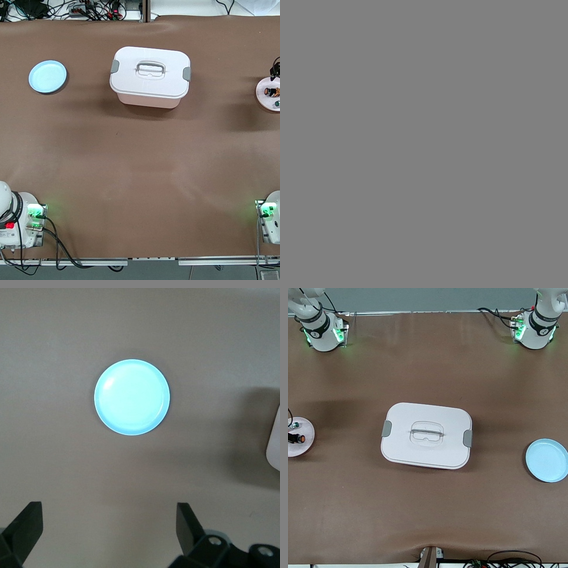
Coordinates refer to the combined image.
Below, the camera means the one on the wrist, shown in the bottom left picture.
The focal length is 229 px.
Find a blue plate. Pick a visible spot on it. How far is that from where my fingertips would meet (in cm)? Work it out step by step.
Where the fingertips would meet: pixel (109, 515), depth ≈ 16.4 cm
Blue plate: pixel (131, 397), depth ≈ 57.6 cm
Forward = object depth - fingertip depth = 57.6 - 16.4 = 41.2 cm
Right of the fingertips ≈ 3.1 cm
Down from the fingertips ≈ -14.4 cm
Distance = √(forward² + right² + down²) = √(41.2² + 3.1² + (-14.4)²) = 43.8 cm
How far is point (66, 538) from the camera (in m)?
0.644
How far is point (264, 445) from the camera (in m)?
0.589
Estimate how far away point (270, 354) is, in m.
0.555
